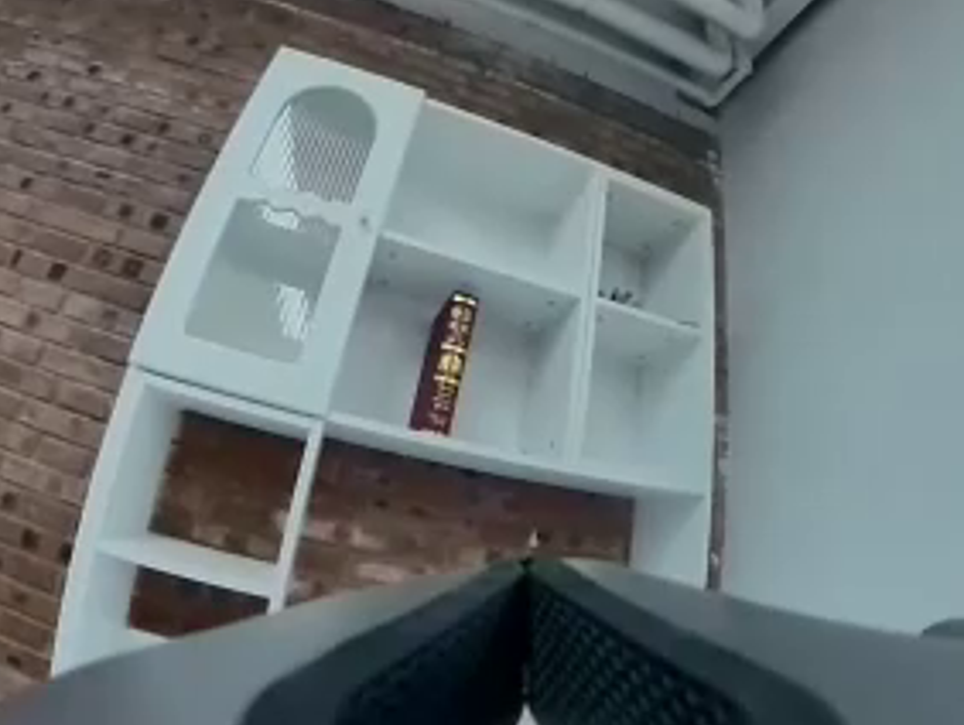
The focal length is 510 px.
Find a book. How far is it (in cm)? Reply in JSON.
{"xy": [449, 364], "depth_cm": 88.5}
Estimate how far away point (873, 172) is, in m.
1.10
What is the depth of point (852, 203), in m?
1.15
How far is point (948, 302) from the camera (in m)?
0.86
